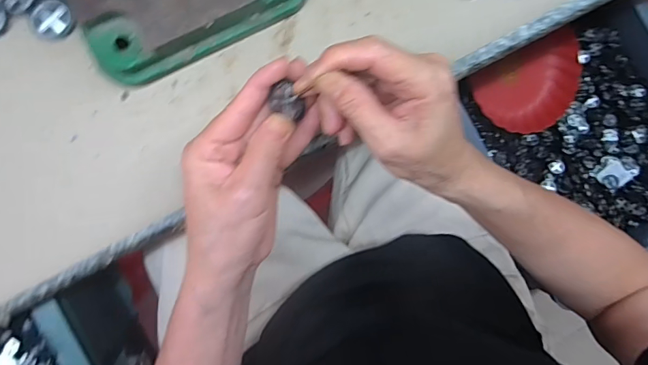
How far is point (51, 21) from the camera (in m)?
0.314
